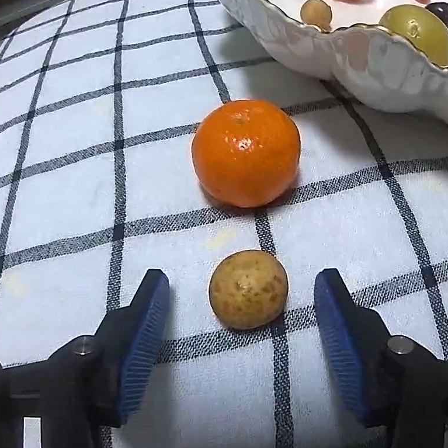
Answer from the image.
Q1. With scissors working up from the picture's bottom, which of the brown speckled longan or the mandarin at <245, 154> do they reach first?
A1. the brown speckled longan

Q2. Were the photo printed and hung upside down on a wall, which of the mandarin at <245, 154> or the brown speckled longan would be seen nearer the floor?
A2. the mandarin

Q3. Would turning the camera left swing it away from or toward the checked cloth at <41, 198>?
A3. toward

